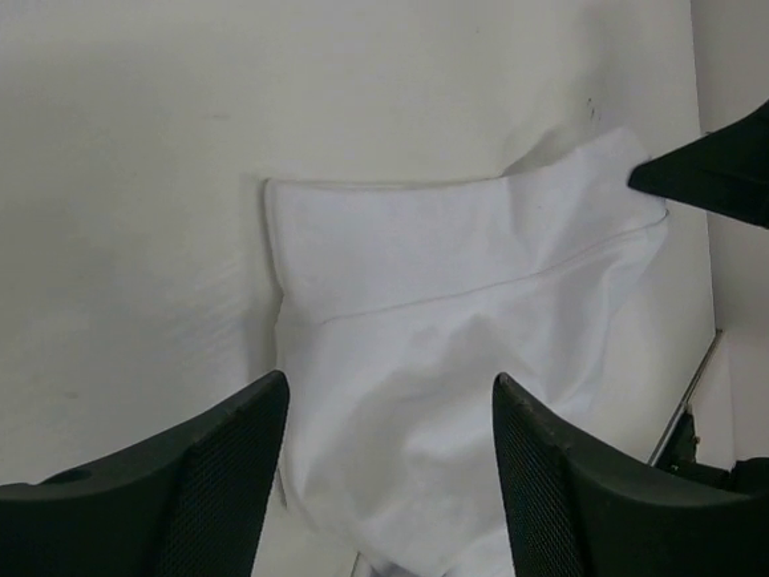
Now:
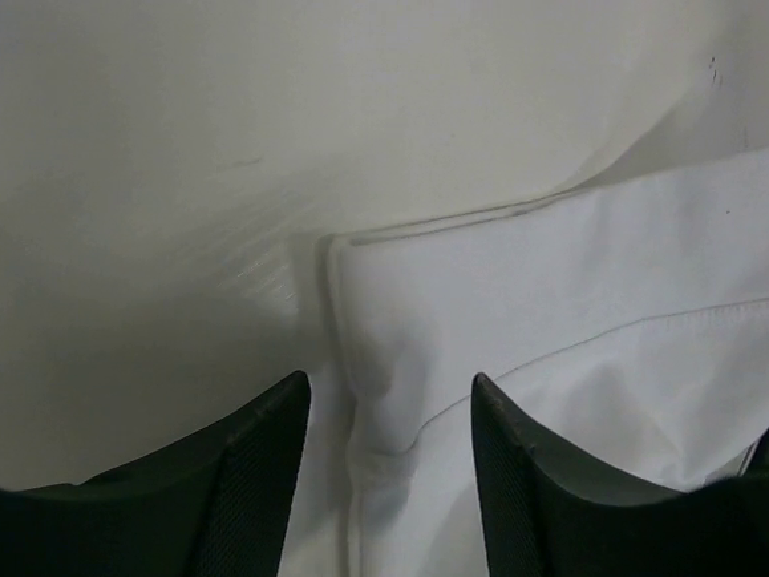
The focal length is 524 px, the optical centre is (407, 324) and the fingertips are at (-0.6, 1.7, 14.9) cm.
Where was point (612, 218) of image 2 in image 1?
[474, 207]
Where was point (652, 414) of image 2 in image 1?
[518, 352]
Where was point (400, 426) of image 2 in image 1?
[313, 309]
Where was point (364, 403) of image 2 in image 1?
[289, 297]
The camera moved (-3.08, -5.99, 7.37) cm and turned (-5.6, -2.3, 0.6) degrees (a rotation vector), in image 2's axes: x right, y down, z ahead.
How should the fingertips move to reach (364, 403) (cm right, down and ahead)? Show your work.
Same point in image 1: (289, 297)
Lens distortion: small
Corrected for the turn = (289, 297) rotated by (5.6, 2.3, -0.6) degrees = (309, 247)
Shift in y = 247 − 403 = -156 px
Pixels from centre = 247 − 324 = -77 px
Depth = (focal length × move down − pixels from centre × move ahead) / shift = (524 × (-5.99) − (-77) × 7.37) / (-156) = (-3138.76 − (-567.49)) / (-156) = -2571.27 / (-156) = 16.5 cm
Right of the camera = (x − centre x) × depth / focal length = (364 − 407) × 16.5 / 524 = -1.4 cm
Down from the camera = (y − centre y) × depth / focal length = (403 − 324) × 16.5 / 524 = 2.5 cm
Offset = (right, down, depth) − fingertips = (-1.4, 2.5, 16.5) − (-0.6, 1.7, 14.9) = (-0.8, 0.8, 1.6) cm
Between the fingers? maybe
